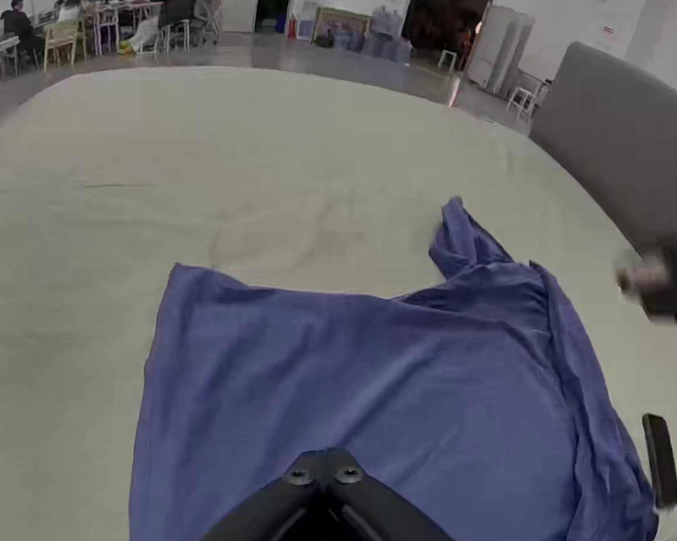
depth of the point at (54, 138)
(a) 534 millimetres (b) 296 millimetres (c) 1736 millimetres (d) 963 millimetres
(a) 534 millimetres
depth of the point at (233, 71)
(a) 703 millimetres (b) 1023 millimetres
(b) 1023 millimetres
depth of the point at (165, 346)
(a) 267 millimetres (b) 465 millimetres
(a) 267 millimetres
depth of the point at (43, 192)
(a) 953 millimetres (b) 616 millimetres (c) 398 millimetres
(c) 398 millimetres
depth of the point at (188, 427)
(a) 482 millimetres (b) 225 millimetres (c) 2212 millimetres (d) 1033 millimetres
(b) 225 millimetres
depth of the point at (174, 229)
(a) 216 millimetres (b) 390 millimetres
(b) 390 millimetres
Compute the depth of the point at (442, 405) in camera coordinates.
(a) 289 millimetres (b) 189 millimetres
(a) 289 millimetres
